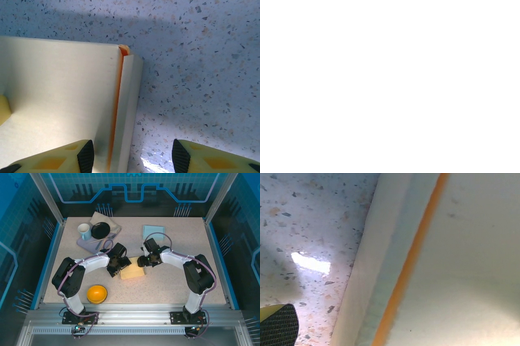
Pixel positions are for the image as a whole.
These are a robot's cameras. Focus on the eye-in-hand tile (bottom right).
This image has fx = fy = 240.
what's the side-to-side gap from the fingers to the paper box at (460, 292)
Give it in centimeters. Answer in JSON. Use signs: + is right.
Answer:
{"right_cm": 1.4}
